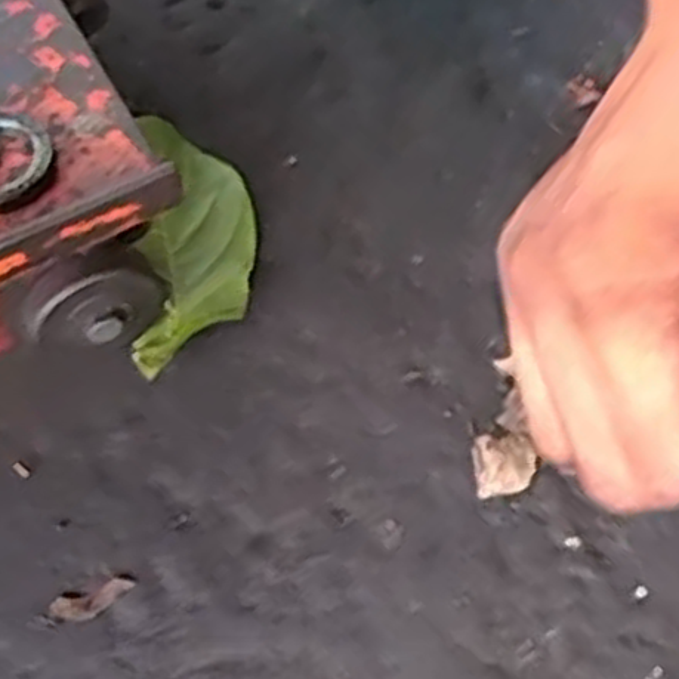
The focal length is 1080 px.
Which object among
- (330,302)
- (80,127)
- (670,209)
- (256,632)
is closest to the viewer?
(670,209)

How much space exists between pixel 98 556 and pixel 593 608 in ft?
0.563

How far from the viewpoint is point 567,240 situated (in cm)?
22.5

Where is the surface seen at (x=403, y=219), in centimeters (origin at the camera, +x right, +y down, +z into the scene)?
(2.6, -5.0, 45.0)

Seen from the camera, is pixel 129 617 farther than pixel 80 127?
Yes

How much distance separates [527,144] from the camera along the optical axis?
18.46 inches

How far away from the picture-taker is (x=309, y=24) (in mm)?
502

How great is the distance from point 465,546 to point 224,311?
0.127 meters

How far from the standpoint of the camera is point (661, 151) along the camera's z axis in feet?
0.722

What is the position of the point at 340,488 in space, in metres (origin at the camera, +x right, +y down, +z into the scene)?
(0.000, 0.054, 0.393)

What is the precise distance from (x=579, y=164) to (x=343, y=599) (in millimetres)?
189

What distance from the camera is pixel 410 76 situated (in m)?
0.488

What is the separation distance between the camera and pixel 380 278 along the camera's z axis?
436mm

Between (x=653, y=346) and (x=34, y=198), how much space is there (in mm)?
140

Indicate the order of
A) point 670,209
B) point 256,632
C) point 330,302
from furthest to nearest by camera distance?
point 330,302 > point 256,632 > point 670,209

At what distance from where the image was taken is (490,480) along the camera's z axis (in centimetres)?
38.9

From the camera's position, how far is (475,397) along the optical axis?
1.347 feet

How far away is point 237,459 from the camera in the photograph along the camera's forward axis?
1.309 feet

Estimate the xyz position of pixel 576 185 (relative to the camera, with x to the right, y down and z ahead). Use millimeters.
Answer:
(50, -33, 234)

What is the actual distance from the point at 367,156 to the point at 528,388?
0.736 ft

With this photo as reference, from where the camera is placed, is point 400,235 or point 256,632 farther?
point 400,235

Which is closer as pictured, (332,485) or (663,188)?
(663,188)

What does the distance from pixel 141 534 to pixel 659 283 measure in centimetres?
22.9
